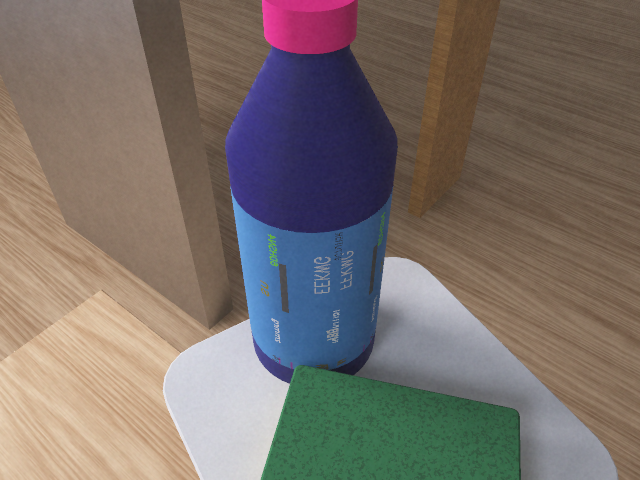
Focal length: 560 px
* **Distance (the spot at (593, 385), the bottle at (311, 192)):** 1.51 m
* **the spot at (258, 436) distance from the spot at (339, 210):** 0.12 m
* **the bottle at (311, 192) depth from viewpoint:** 0.19 m
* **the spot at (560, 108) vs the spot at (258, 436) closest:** the spot at (258, 436)
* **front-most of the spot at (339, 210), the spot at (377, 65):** the spot at (339, 210)
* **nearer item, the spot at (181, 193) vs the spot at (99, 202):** the spot at (181, 193)
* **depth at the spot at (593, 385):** 1.45 m
